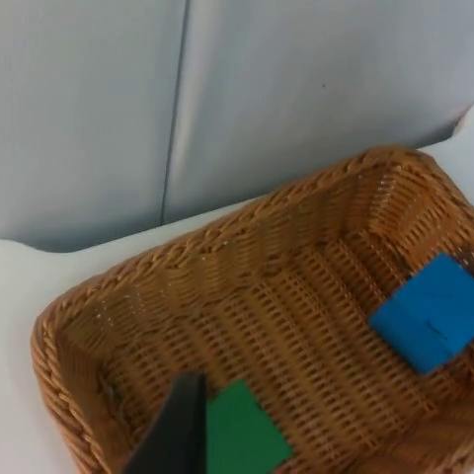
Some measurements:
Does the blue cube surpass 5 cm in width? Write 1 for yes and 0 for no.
1
